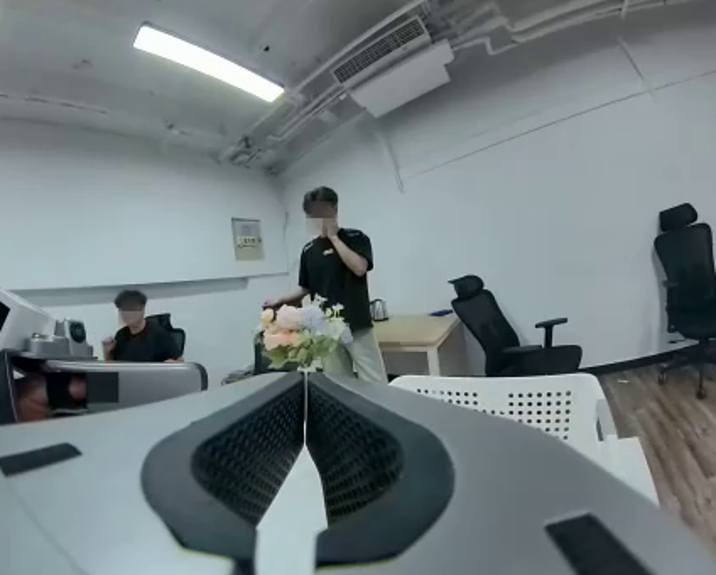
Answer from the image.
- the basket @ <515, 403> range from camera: 412 millimeters
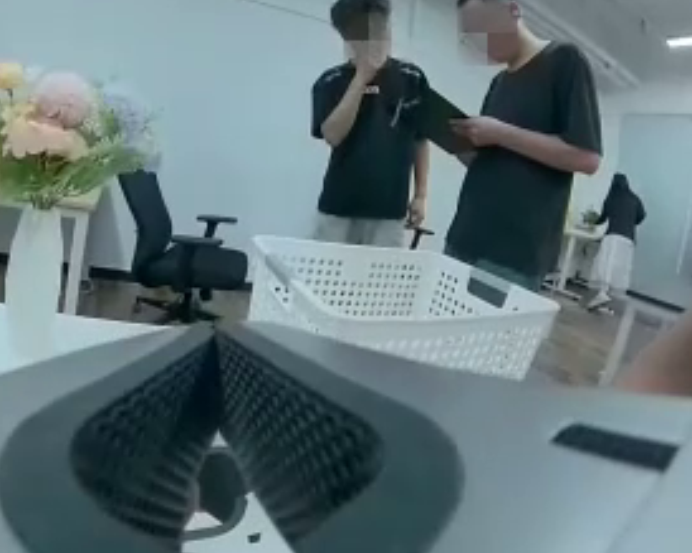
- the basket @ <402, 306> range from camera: 720 millimeters
